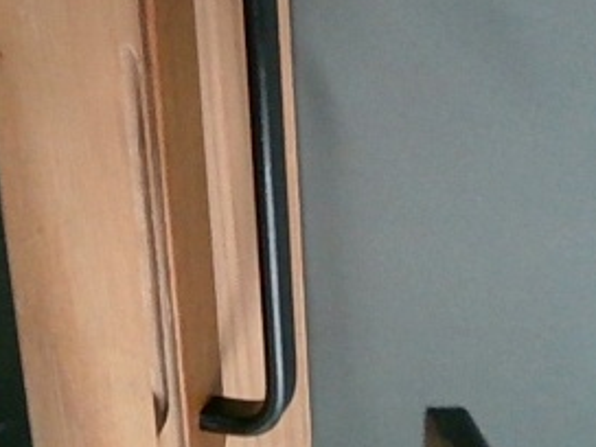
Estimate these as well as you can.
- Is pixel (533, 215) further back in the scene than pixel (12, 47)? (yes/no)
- yes
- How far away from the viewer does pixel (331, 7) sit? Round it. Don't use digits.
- fourteen inches
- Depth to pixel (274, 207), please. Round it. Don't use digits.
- ten inches
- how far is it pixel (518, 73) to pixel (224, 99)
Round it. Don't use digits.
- five inches
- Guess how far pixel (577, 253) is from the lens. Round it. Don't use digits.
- fifteen inches
